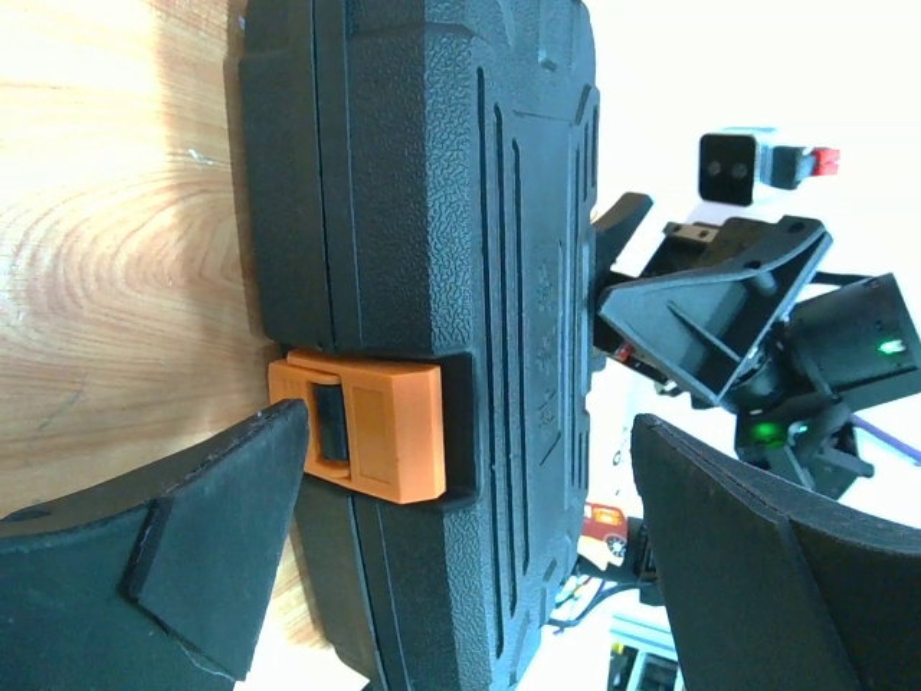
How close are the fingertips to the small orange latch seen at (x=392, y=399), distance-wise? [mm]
It's 22 mm.
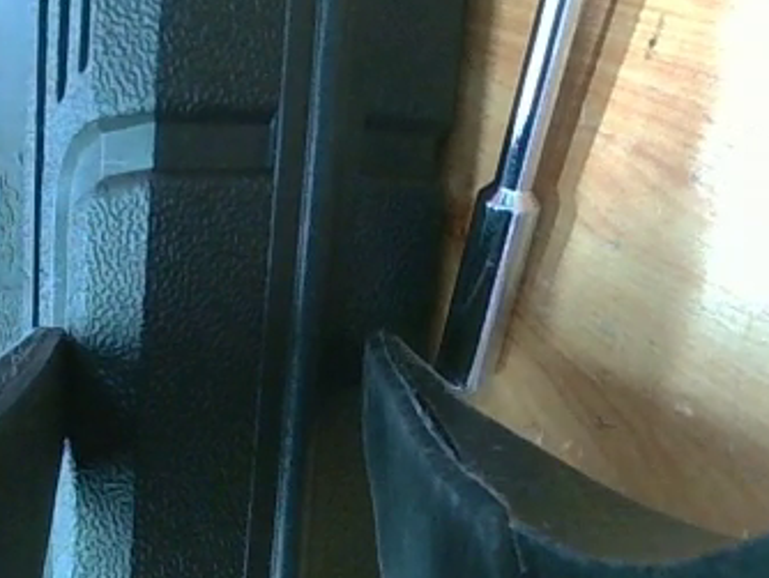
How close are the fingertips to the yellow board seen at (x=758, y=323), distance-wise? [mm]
It's 79 mm.
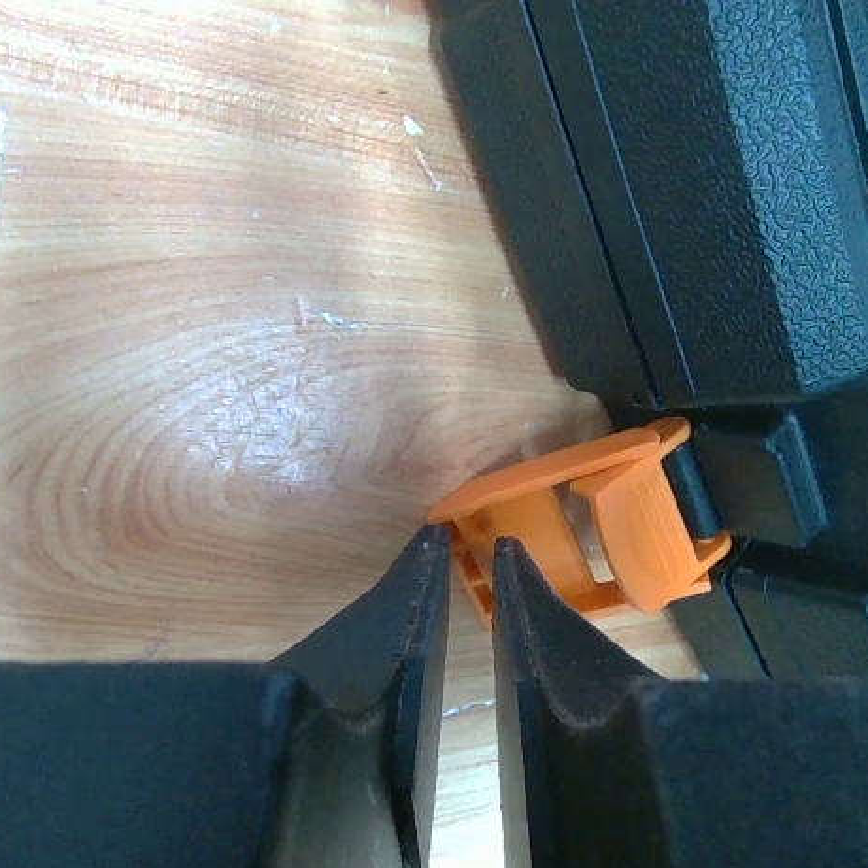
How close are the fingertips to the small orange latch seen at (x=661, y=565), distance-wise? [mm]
It's 38 mm.
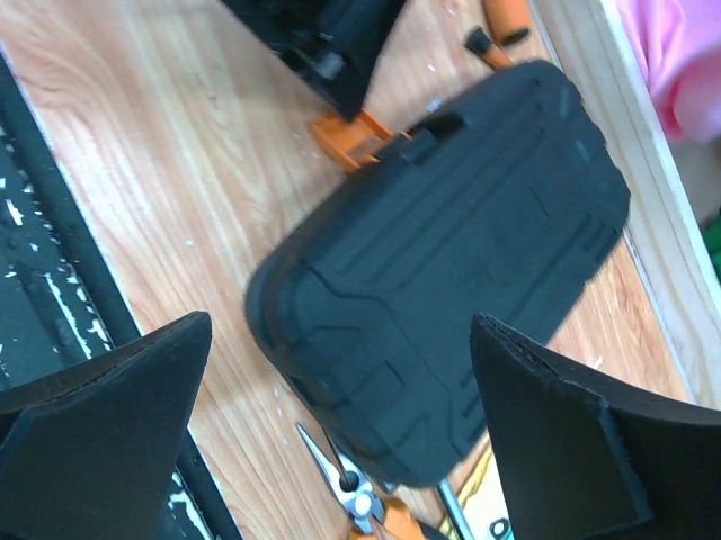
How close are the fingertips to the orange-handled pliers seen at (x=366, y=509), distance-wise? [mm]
It's 151 mm.
